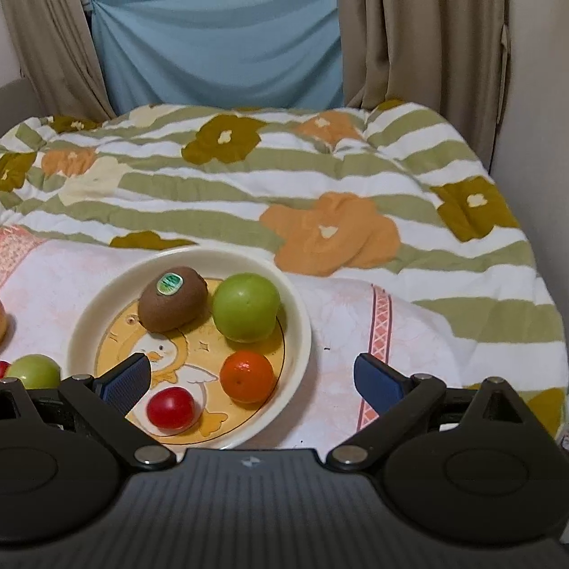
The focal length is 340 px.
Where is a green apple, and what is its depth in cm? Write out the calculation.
Location: (245, 302)
Edges: (237, 342), (252, 273)
Apparent size = √((252 − 237)² + (342 − 273)²) = 71 px
Actual size ≈ 5.3 cm
Depth = focal length × actual size ÷ apparent size = 340 × 5.3 ÷ 71 = 25.4 cm
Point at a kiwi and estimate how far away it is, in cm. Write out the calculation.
Location: (176, 295)
Edges: (139, 317), (205, 281)
Apparent size = √((205 − 139)² + (317 − 281)²) = 75 px
Actual size ≈ 6.4 cm
Depth = focal length × actual size ÷ apparent size = 340 × 6.4 ÷ 75 = 29.0 cm
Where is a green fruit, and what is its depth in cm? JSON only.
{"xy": [38, 371], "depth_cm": 22.1}
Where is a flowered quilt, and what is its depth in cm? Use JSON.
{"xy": [381, 196], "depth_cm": 66.5}
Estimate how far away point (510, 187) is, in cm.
89.5
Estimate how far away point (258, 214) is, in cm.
69.3
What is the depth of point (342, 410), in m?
0.225
